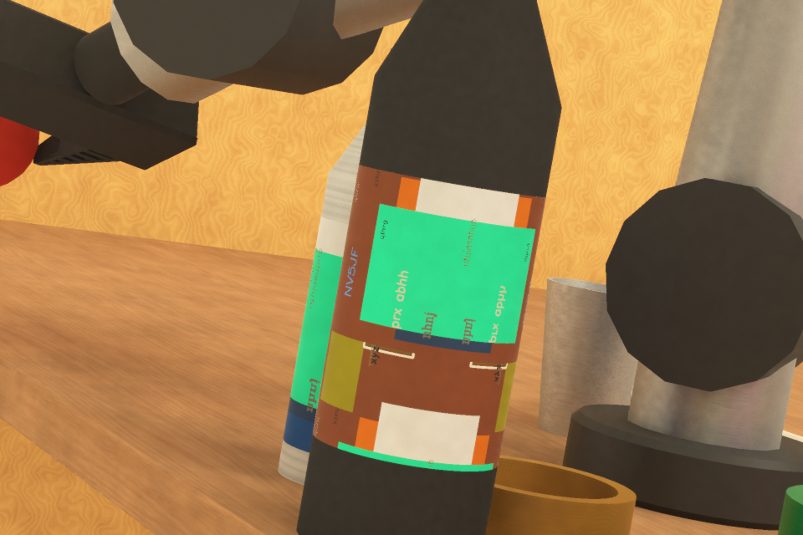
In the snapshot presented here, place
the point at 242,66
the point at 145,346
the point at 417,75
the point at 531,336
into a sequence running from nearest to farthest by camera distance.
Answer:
the point at 417,75 < the point at 242,66 < the point at 145,346 < the point at 531,336

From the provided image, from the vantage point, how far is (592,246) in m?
2.282

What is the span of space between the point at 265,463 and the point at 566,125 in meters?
1.332

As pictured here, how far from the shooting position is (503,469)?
942 mm

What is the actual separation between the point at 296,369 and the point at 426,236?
0.573 ft

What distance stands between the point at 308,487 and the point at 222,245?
4.178ft

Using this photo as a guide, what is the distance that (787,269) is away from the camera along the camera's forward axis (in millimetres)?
991

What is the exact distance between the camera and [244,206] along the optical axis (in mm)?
2080

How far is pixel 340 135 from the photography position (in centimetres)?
211.8

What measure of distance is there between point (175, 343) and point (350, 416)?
52.9 cm

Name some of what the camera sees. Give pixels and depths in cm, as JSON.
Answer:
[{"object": "cup", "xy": [580, 354], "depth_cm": 119.1}]

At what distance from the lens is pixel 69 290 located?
4.903ft

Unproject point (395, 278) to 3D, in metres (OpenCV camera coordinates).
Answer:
(-0.002, 0.004, 0.786)

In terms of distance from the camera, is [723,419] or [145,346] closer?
[723,419]

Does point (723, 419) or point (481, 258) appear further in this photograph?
point (723, 419)

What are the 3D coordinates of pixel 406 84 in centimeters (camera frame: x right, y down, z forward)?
(0.2, -7.0, 78.5)

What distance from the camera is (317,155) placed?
210.9cm

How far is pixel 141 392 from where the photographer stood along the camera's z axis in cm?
109.8
